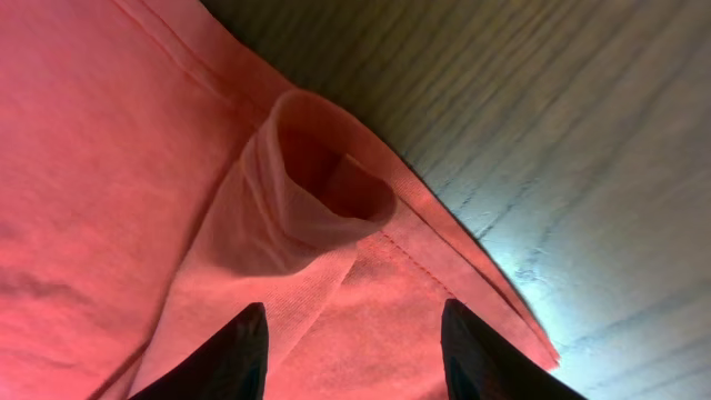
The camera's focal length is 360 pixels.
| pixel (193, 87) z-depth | 118 mm |
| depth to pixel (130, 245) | 141 mm |
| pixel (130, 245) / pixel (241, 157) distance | 63 mm |
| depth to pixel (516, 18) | 106 mm |
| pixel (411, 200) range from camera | 125 mm |
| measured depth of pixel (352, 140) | 118 mm |
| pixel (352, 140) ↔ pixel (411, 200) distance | 29 mm |
